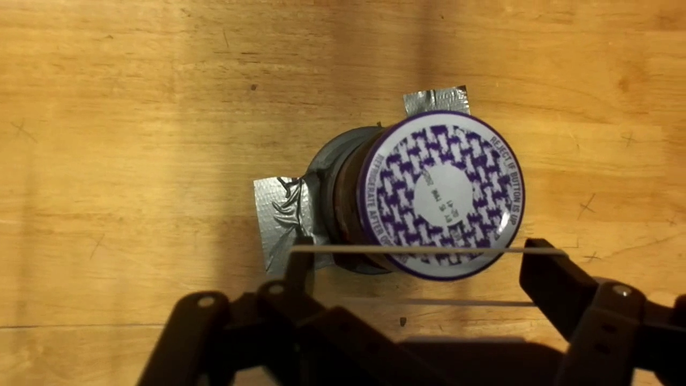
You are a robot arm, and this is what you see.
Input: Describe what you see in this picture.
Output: A jar with a purple and white patterned lid stands on a dark round base, with pieces of silver tape beside it on a wooden surface. Black gripper fingers reach in from the bottom of the view, with a thin pale band stretched between them.
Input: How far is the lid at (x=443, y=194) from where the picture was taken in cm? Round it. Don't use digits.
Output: Fourteen centimetres
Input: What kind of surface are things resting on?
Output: A light wooden surface
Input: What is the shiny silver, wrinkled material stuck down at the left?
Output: A piece of duct tape
